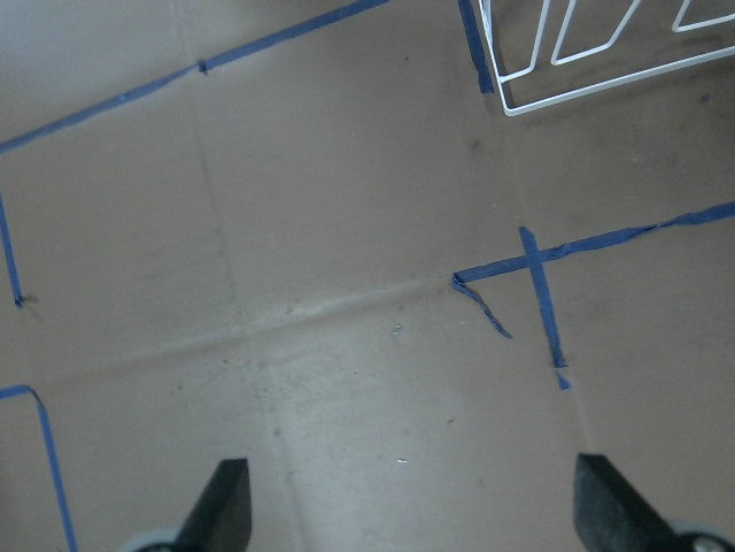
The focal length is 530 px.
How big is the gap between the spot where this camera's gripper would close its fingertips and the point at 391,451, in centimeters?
29.4

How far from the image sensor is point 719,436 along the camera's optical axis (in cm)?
36.8

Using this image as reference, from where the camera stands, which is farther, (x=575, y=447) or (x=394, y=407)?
(x=394, y=407)

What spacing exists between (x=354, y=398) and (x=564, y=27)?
333mm

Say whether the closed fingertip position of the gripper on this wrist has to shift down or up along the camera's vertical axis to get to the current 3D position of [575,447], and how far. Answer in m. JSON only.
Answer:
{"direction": "down", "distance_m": 0.071}

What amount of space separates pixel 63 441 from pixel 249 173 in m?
0.34

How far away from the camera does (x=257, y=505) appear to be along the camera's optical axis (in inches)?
18.81

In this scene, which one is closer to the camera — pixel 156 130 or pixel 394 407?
pixel 394 407

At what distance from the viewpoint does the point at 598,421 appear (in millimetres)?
392

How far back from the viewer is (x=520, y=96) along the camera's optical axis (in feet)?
1.33

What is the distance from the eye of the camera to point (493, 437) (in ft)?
1.36

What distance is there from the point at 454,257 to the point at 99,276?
35.5 centimetres

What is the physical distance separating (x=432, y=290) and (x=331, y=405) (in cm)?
13.3

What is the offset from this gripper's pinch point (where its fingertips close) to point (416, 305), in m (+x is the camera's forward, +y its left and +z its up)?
(0.273, -0.024, 0.033)

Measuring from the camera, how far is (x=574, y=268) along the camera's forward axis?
39.6 centimetres

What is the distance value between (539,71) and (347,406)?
308mm

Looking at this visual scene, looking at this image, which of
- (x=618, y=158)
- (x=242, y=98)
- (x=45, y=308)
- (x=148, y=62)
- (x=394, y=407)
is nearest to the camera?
(x=618, y=158)

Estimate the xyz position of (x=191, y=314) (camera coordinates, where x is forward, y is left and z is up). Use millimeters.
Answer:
(497, 171, -39)

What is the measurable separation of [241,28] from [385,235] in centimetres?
23.3

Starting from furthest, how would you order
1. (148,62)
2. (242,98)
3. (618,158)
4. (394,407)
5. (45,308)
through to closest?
(45,308)
(148,62)
(242,98)
(394,407)
(618,158)

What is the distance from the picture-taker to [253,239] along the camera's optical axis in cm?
47.7

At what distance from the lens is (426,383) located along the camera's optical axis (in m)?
0.43

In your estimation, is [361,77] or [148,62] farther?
[148,62]

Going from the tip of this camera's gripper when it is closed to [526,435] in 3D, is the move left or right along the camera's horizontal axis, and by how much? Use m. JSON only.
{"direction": "right", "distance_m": 0.106}

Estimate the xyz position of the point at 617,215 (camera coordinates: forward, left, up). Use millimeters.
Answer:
(387, -177, 41)

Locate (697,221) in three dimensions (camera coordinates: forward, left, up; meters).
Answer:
(0.371, -0.227, 0.036)

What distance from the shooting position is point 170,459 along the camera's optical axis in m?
0.51
